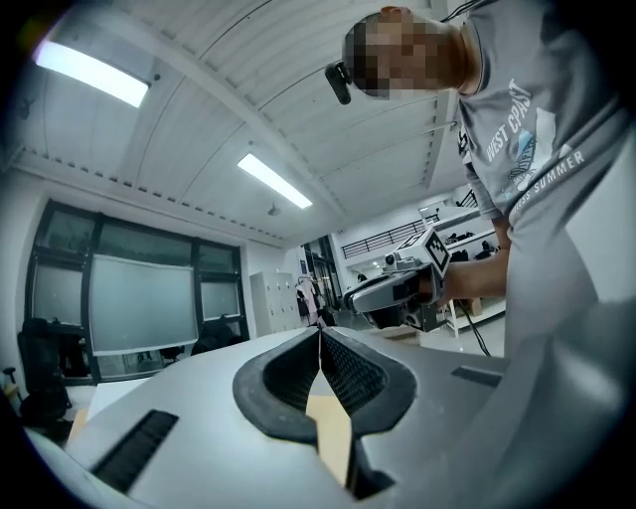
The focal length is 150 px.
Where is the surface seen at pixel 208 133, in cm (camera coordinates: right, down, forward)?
(-117.8, -127.0, 111.0)

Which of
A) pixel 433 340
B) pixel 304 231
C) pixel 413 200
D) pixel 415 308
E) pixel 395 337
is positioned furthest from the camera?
pixel 304 231

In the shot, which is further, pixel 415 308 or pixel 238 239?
pixel 238 239

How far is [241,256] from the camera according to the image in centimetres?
309.0

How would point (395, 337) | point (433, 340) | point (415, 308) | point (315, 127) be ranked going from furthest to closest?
point (395, 337) → point (433, 340) → point (315, 127) → point (415, 308)

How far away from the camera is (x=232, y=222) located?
2.808 metres

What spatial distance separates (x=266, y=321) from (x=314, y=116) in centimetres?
309.1

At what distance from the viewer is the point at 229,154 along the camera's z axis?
4.740 ft

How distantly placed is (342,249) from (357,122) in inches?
163.78

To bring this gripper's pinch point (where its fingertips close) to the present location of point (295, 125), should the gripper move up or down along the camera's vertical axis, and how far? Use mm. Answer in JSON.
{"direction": "up", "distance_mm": 1457}

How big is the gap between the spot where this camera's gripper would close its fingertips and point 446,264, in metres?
0.227

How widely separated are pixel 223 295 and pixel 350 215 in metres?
3.258

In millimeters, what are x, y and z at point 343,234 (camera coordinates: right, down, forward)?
(831, -693, 5215)

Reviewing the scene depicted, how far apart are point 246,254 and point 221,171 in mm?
1791

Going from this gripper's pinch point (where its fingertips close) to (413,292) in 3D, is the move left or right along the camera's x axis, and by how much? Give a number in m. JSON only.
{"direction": "right", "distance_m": 0.133}

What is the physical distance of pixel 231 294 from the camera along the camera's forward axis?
275.3 centimetres

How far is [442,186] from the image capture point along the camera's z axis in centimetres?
253.5

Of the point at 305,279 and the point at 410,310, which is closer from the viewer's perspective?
the point at 410,310

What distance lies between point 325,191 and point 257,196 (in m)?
1.134

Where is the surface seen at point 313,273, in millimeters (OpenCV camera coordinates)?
(-209, 679, 4998)

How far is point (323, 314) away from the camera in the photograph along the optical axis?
4288 mm

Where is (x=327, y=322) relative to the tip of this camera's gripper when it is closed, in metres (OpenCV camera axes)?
(0.218, 1.978, 4.074)

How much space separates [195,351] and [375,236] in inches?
204.50

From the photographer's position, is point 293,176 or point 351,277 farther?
point 351,277

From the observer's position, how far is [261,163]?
1.335 m

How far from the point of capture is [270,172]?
1478 mm

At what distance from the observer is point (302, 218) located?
11.031 ft
